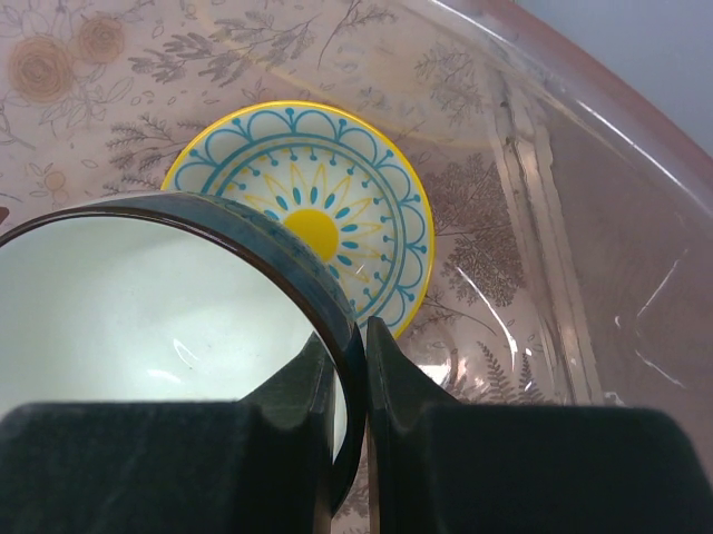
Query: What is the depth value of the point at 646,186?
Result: About 253 millimeters.
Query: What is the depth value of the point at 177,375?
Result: About 156 millimeters.
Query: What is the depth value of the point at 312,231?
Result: About 231 millimeters.
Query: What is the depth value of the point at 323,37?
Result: About 249 millimeters.
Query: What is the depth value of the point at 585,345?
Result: About 259 millimeters.
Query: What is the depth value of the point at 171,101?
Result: About 254 millimeters.
